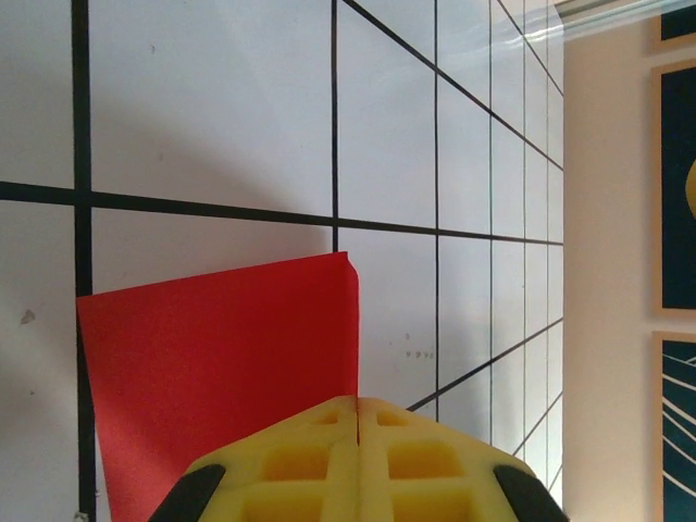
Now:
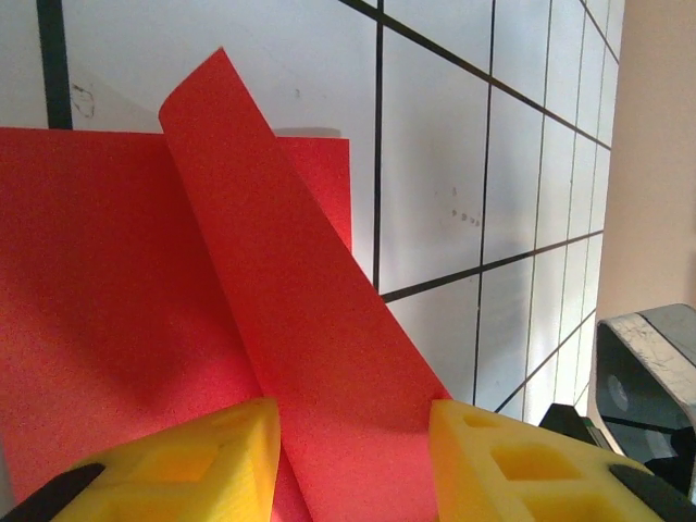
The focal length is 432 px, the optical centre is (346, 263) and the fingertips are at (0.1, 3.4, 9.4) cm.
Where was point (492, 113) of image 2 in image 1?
[440, 258]
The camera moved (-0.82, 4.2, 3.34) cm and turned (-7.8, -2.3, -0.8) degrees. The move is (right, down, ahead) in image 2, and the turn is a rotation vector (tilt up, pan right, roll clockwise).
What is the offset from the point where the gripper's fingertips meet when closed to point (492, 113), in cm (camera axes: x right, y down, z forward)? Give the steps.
In image 1: (440, 258)
Lens distortion: small
Corrected for the turn = (440, 258) rotated by (7.8, 2.3, 0.8) degrees = (460, 200)
Disparity in y = 200 − 113 = 87 px
Pixels from centre = 200 − 263 = -63 px
Depth = (focal length × move down − pixels from centre × move ahead) ÷ disparity = (432 × 4.2 − (-63) × 3.34) ÷ 87 = (1814.4 − (-210.42)) ÷ 87 = 2024.82 ÷ 87 = 23.3 cm
Right of the camera = (x − centre x) × depth ÷ focal length = (492 − 346) × 23.3 ÷ 432 = 7.9 cm
Down from the camera = (y − centre y) × depth ÷ focal length = (113 − 263) × 23.3 ÷ 432 = -8.1 cm
From the fingertips = (right, down, depth) − fingertips = (7.9, -8.1, 23.3) − (0.1, 3.4, 9.4) = (7.8, -11.5, 13.9) cm
Between the fingers? no
